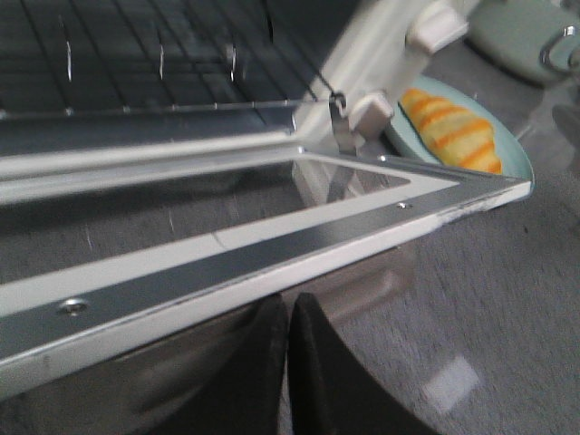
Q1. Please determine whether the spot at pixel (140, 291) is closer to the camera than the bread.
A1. Yes.

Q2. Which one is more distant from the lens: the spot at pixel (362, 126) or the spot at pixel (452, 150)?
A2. The spot at pixel (452, 150).

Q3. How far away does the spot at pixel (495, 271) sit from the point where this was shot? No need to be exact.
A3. 390 mm.

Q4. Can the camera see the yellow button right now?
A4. No.

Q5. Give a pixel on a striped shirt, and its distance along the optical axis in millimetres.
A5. No striped shirt visible.

